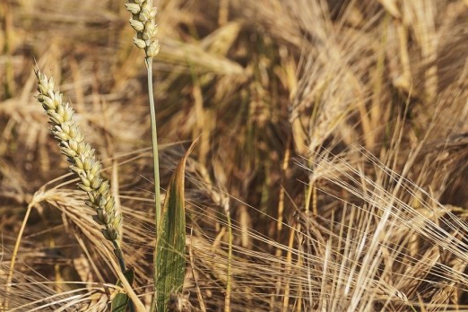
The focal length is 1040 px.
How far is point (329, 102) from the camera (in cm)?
67.3
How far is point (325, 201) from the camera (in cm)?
65.6
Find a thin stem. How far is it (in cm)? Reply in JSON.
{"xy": [153, 138], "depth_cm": 49.7}
